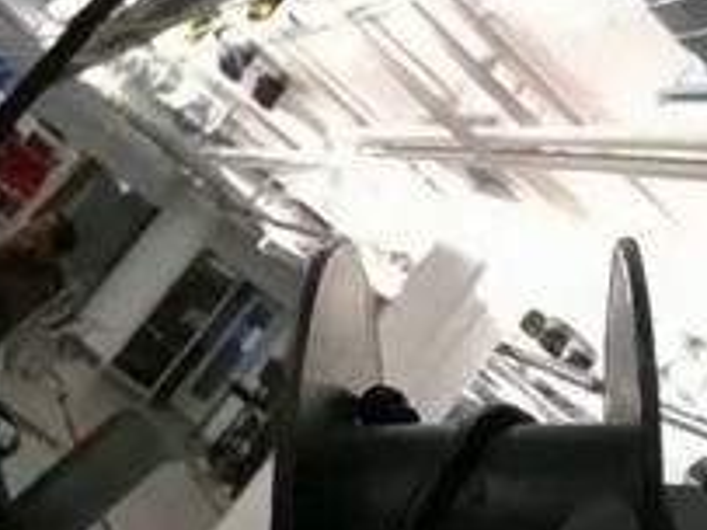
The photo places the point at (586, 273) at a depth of 17.5 feet.
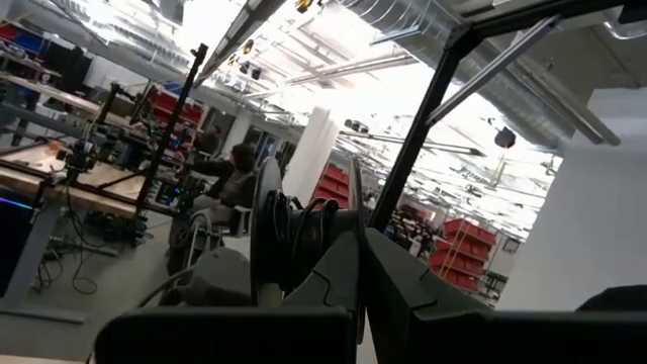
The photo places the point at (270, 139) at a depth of 17.6 feet.
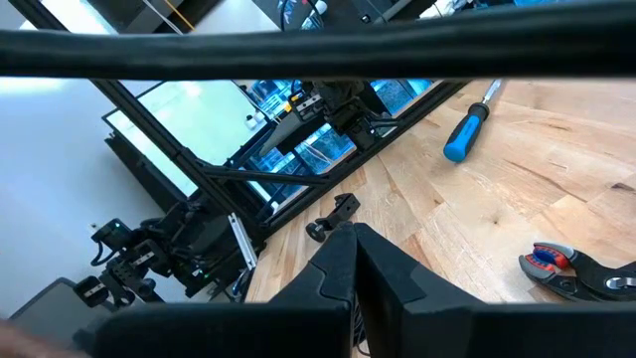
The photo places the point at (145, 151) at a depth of 8.7 feet.
